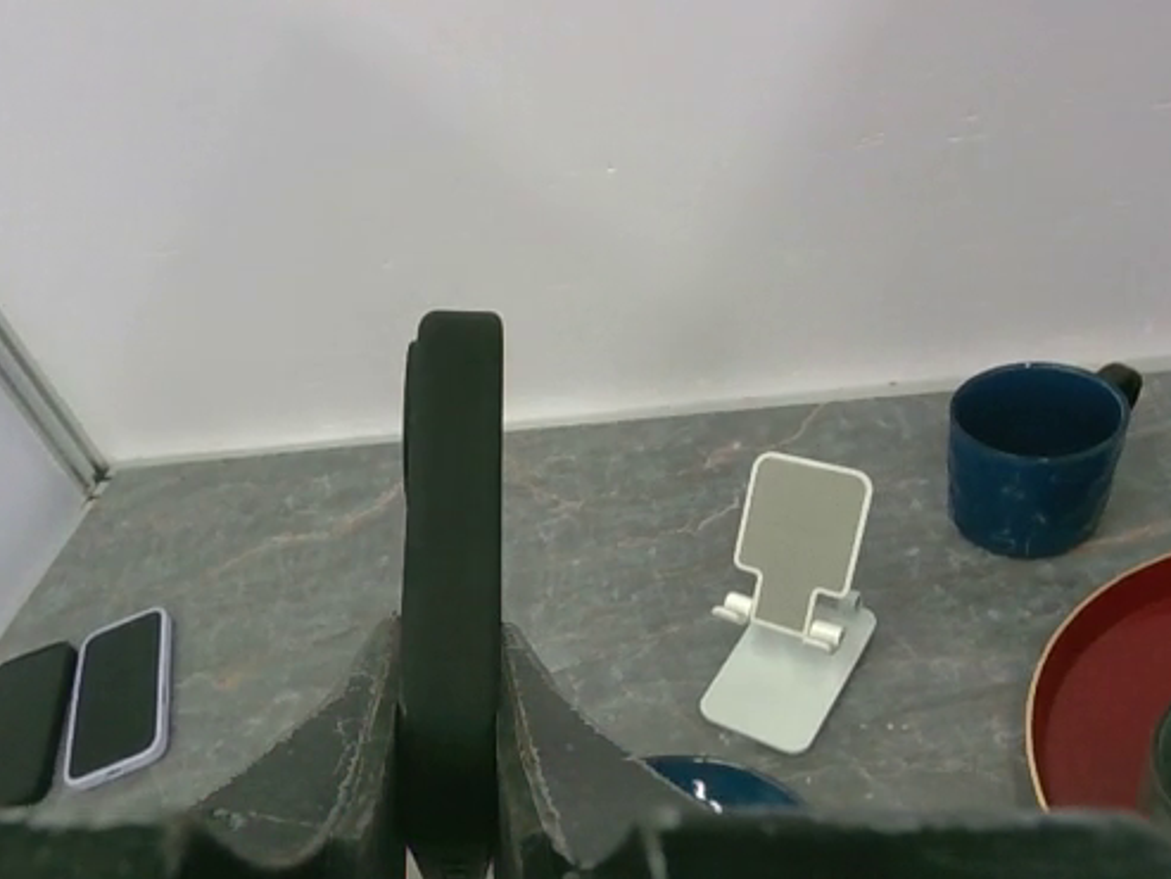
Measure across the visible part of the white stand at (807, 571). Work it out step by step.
True span ≈ 15.7 cm
Opposite edges: (760, 742), (836, 467)
Span in the image = √((836 − 760)² + (742 − 467)²) = 285 px
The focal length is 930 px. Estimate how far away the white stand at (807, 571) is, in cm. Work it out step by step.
Distance from the camera = focal length × true span ÷ span in the image = 930 × 15.7 ÷ 285 = 51.2 cm
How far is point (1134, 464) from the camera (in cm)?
58.0
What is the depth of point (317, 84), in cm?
66.6
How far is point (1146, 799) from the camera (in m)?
0.374
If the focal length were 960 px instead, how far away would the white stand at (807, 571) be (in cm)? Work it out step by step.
Distance from the camera = focal length × true span ÷ span in the image = 960 × 15.7 ÷ 285 = 52.9 cm
